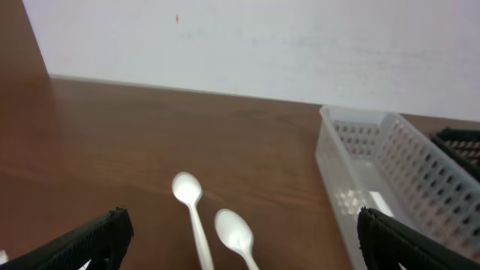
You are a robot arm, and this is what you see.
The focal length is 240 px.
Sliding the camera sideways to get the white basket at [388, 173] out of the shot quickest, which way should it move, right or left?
left
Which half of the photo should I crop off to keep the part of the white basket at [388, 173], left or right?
left
